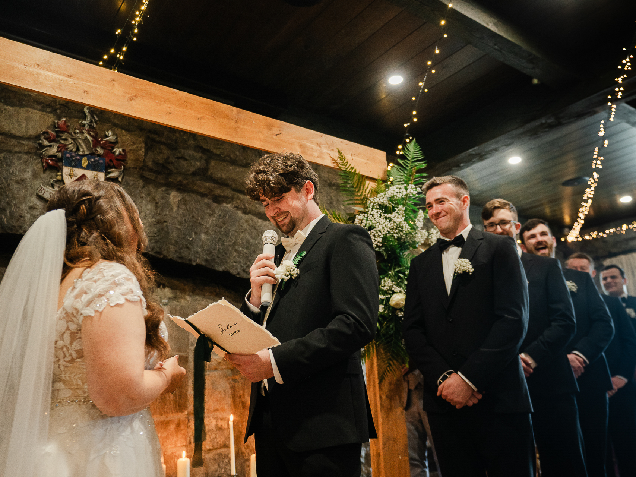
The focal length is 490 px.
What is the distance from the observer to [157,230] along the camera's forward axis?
2783 millimetres

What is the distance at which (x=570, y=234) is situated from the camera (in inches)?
257

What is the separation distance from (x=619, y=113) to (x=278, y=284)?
4723 millimetres

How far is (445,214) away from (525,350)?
0.90 m

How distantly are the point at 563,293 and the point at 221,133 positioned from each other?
2.29m

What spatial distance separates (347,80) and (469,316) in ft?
9.71

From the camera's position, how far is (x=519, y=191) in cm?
715

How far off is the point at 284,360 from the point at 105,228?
734 millimetres

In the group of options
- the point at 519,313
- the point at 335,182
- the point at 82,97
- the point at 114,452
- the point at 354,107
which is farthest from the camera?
the point at 354,107

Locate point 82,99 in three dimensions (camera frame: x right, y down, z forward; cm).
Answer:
(-128, -75, 266)

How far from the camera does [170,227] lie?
9.25ft

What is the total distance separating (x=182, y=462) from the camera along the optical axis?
7.17 feet

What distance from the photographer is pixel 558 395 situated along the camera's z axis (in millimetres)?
2653

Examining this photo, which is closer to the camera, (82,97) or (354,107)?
(82,97)

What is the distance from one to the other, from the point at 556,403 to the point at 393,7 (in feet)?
9.56

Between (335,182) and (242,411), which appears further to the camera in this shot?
(335,182)

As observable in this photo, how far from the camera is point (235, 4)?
3593 millimetres

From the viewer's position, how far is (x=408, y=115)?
17.0 feet

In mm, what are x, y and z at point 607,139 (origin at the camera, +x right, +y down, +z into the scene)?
(3471, -1190, 5787)

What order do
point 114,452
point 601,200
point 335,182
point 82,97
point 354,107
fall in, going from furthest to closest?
point 601,200 > point 354,107 > point 335,182 > point 82,97 > point 114,452

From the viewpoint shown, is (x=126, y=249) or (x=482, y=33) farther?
(x=482, y=33)

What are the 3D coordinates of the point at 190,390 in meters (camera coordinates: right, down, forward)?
(-0.72, 0.87, 2.78)

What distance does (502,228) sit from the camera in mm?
3262
